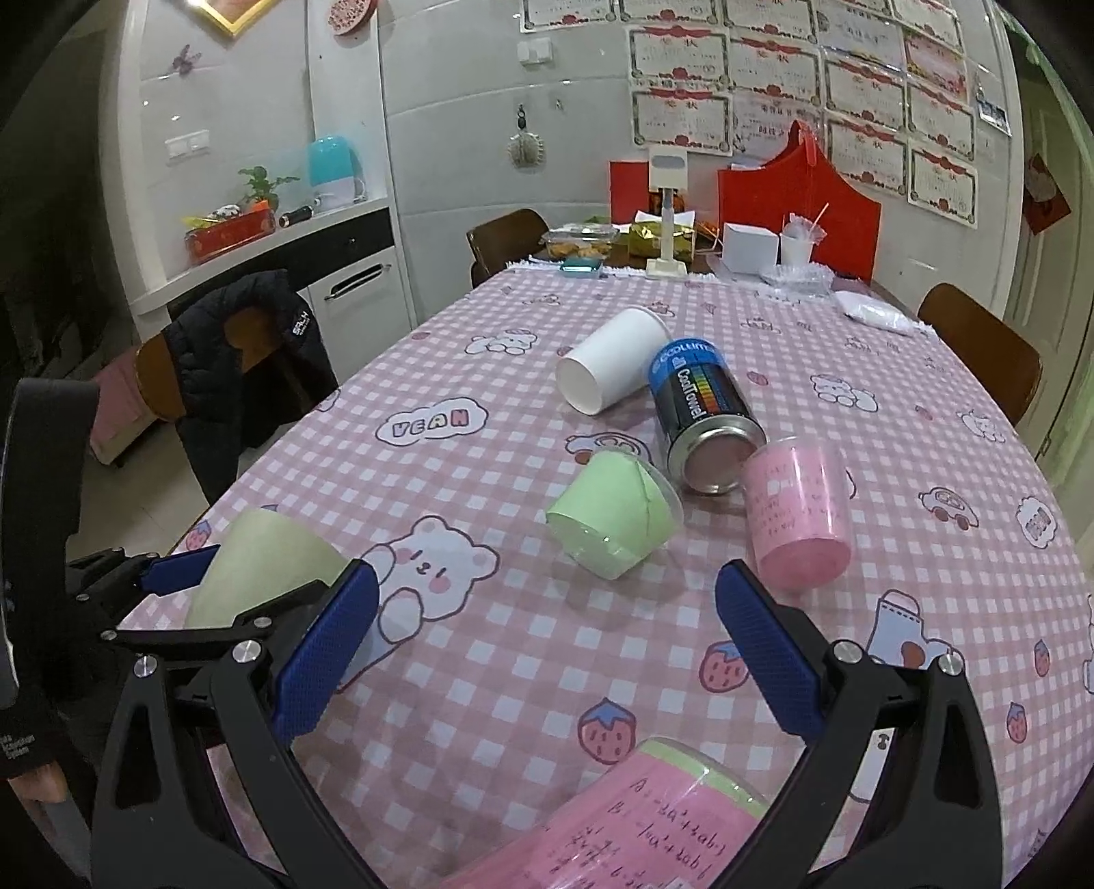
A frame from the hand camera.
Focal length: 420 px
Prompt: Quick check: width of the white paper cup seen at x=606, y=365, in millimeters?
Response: 59 mm

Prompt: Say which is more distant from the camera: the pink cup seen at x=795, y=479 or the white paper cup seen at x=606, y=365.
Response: the white paper cup

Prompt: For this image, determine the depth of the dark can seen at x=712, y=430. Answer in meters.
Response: 0.235 m

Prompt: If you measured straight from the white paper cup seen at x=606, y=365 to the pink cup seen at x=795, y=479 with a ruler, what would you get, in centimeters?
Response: 17.1 cm

